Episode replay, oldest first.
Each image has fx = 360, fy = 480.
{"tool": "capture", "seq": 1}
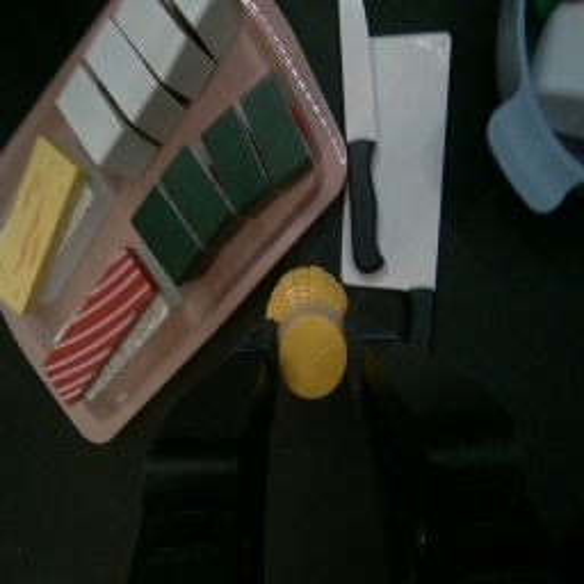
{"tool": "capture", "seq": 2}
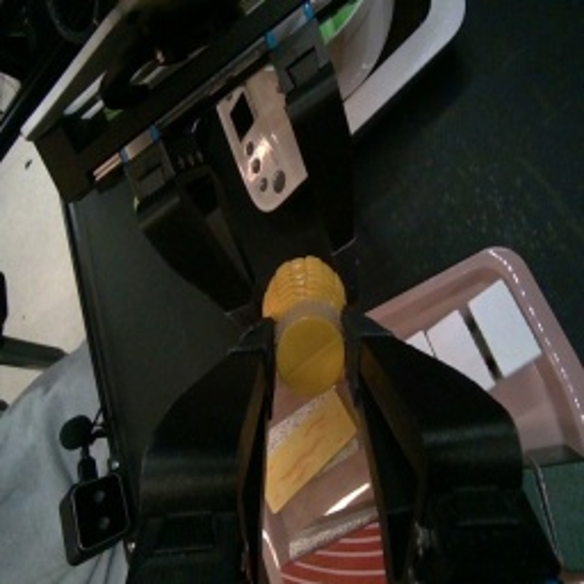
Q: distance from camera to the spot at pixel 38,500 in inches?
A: From the viewpoint of this photo, the spot at pixel 38,500 is 22.1 in away.
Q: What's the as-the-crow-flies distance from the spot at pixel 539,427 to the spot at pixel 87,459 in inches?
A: distance from the spot at pixel 539,427 to the spot at pixel 87,459 is roughly 15.5 in
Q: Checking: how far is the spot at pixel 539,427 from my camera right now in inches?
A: The range from the camera to the spot at pixel 539,427 is 8.8 in.
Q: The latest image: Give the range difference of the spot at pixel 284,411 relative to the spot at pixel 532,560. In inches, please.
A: The extra depth of the spot at pixel 284,411 over the spot at pixel 532,560 is 8.5 in.
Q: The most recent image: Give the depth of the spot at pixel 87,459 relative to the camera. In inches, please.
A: The depth at the spot at pixel 87,459 is 14.2 in.
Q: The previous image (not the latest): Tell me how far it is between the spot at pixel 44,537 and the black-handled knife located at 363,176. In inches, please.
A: The spot at pixel 44,537 and the black-handled knife located at 363,176 are 11.6 in apart.
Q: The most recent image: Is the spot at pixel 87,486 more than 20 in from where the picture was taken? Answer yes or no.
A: no
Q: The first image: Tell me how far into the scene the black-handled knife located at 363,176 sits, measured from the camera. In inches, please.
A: The camera is separated from the black-handled knife located at 363,176 by 8.2 in.
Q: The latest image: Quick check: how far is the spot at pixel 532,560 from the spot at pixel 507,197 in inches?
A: The distance separating the spot at pixel 532,560 and the spot at pixel 507,197 is roughly 8.7 in.
